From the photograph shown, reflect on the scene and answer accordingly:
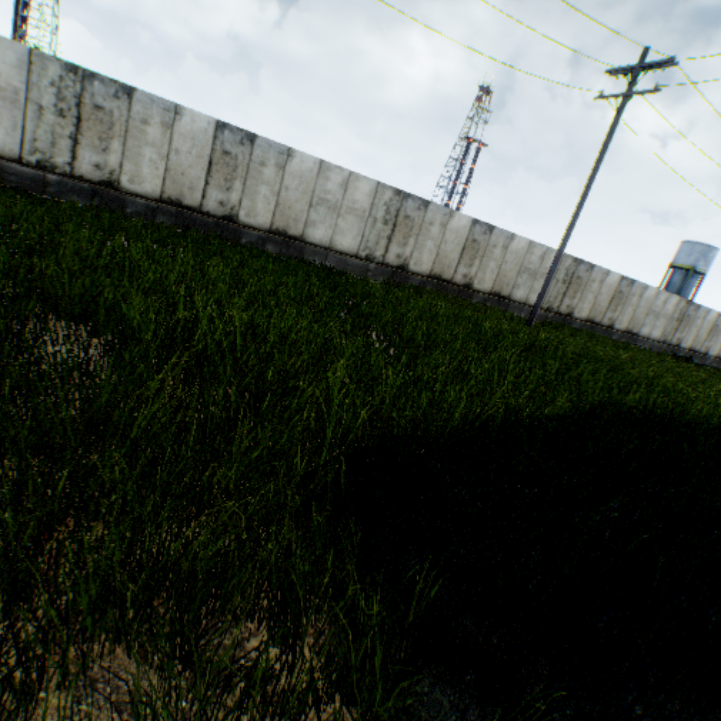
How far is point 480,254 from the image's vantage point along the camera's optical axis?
815 inches

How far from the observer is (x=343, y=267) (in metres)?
17.9

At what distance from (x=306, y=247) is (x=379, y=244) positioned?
3094 mm

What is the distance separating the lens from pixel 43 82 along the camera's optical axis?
1201 centimetres

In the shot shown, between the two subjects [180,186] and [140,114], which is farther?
[180,186]

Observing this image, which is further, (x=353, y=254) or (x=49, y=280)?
(x=353, y=254)

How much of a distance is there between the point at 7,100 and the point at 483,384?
47.3 feet

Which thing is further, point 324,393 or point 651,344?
point 651,344

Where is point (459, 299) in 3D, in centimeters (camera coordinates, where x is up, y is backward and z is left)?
(260, -1943, -414)

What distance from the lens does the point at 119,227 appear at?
35.2 ft

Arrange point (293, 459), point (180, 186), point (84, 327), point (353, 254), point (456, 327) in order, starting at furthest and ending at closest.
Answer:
point (353, 254) > point (180, 186) > point (456, 327) > point (84, 327) > point (293, 459)

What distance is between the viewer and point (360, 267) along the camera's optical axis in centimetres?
1826

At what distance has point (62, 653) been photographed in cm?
174

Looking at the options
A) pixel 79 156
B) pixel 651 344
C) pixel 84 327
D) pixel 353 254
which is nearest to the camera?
pixel 84 327

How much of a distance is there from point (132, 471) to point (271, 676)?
1.26m

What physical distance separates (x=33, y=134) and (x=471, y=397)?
13962 mm

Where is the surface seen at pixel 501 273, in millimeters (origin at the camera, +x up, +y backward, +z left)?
(4092, -21649, -6597)

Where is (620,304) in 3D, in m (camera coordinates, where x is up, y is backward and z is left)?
(3.16, -26.34, -14.62)

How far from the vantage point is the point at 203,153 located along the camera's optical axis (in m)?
14.3

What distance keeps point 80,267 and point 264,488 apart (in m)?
5.02

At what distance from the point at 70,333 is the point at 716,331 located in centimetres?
3844

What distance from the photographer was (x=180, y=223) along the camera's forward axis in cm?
1477

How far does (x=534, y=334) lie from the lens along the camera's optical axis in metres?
15.0
